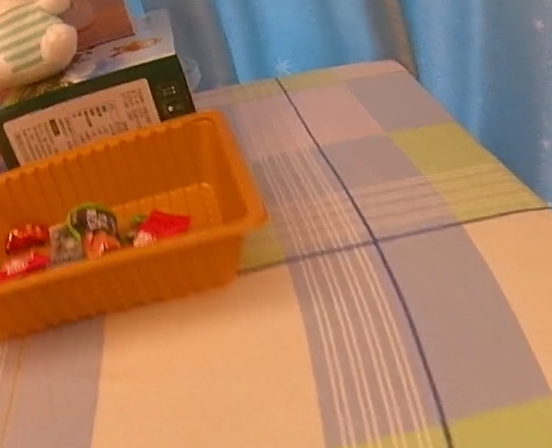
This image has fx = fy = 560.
Distance, the green box at (x=99, y=123) to the point at (x=11, y=20)? (Unit: inches) -> 5.7 in
Which has the larger depth value, pixel (x=406, y=7) or pixel (x=118, y=65)? -> pixel (x=406, y=7)
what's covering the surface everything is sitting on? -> a plaid tablecloth
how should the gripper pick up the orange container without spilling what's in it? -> Grip it firmly by the rim and keep it level as you lift slowly.
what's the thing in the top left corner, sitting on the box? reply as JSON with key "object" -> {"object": "plush toy"}
I want the depth gap: how far behind the green box at (x=99, y=123) is pixel (x=475, y=106)? (Unit: inches) -> 14.1 in
